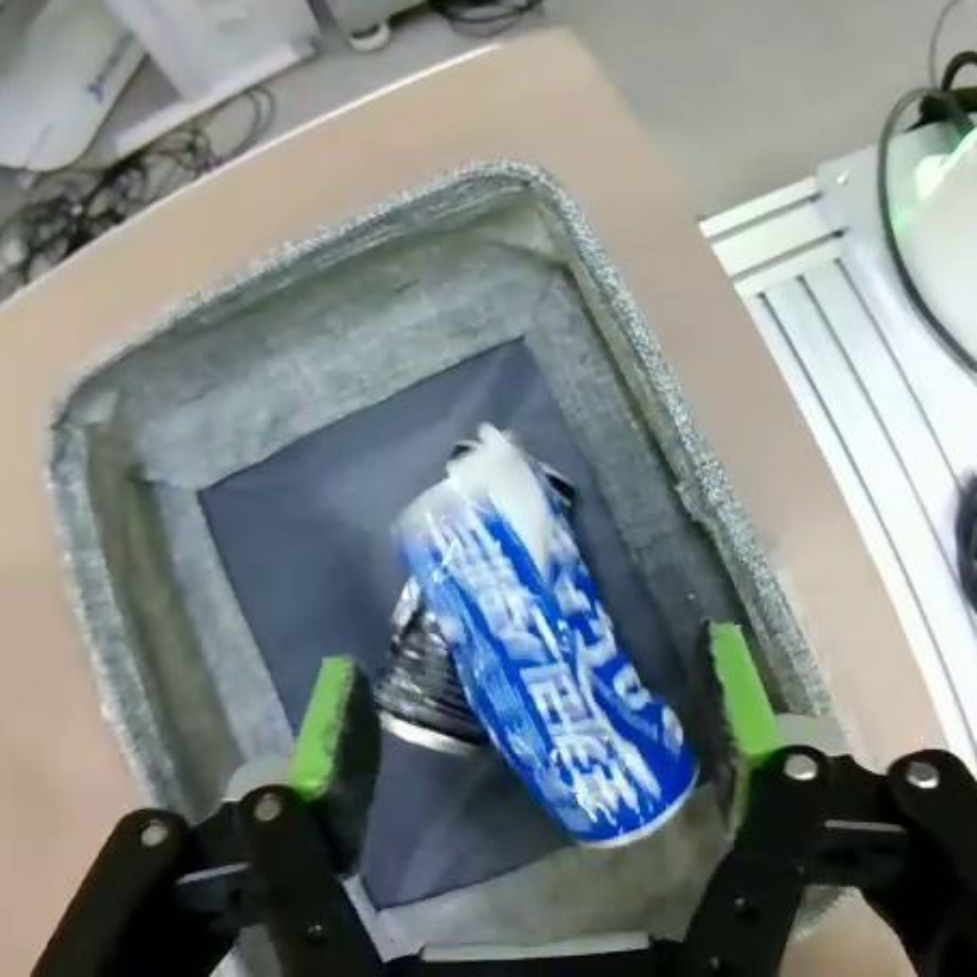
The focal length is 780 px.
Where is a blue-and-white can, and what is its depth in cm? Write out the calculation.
Pixel: (559, 696)
Opposite edges: (445, 479), (643, 836)
Size in pixels = √((643 - 445)² + (836 - 479)²) = 408 px
Actual size ≈ 13.7 cm
Distance from the camera = focal length × actual size / size in pixels = 780 × 13.7 / 408 = 26.2 cm
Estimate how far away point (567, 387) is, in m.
0.319
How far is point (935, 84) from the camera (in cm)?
124.1
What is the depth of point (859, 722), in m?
0.292
